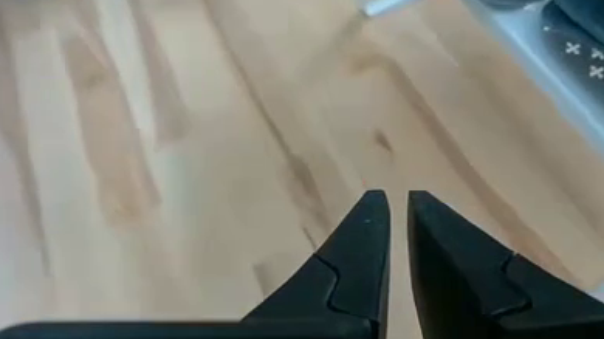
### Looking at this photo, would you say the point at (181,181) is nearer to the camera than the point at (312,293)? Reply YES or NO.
NO.

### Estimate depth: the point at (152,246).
From where the picture was taken, the point at (152,246) is about 15.3 in away.

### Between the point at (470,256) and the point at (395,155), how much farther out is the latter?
The additional distance from the camera to the point at (395,155), beyond the point at (470,256), is 12.3 in.

